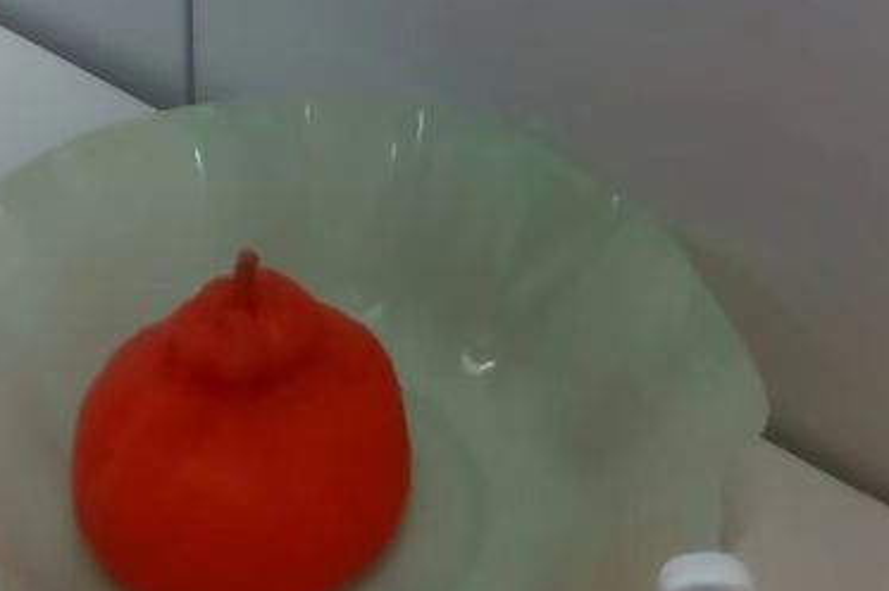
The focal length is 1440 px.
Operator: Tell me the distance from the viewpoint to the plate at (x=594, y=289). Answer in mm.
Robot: 408
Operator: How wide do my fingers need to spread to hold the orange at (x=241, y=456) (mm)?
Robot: 85
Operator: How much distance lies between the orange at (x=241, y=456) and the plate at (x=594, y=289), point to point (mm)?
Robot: 120
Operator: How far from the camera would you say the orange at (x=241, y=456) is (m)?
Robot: 0.332
